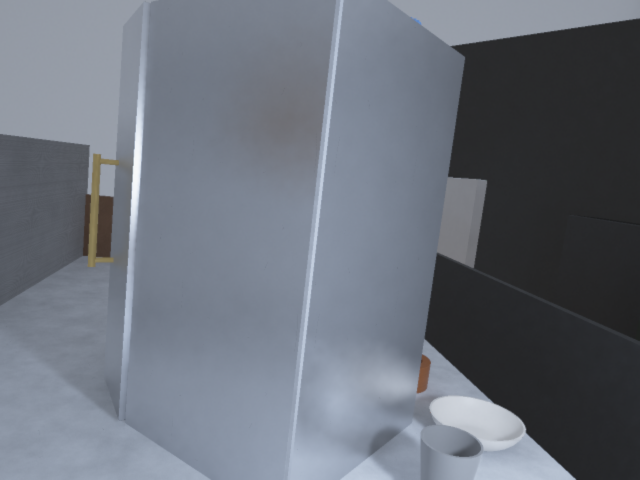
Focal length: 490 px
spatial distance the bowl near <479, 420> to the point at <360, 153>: 51cm.
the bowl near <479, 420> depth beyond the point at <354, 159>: 28cm.
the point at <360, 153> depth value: 52cm.
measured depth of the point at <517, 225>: 389cm.
